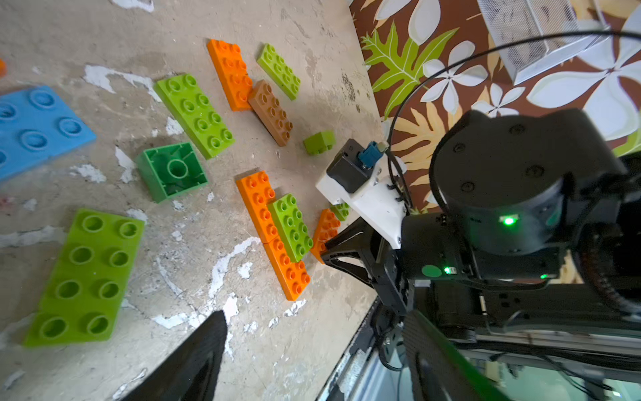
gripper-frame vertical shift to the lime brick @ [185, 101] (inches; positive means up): 2.8
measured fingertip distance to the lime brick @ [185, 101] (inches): 7.1
